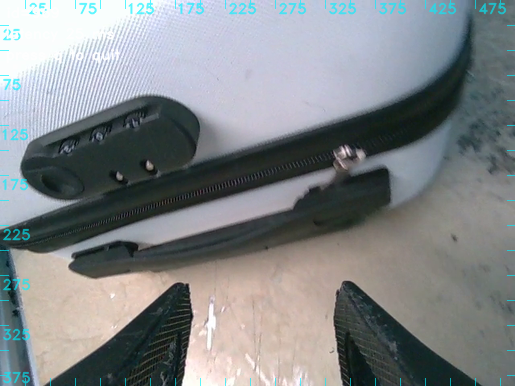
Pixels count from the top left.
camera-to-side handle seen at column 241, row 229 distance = 19.7 centimetres
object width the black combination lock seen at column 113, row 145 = 3.2 centimetres
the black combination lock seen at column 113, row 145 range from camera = 11.8 centimetres
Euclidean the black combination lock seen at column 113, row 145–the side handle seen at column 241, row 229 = 9.9 centimetres
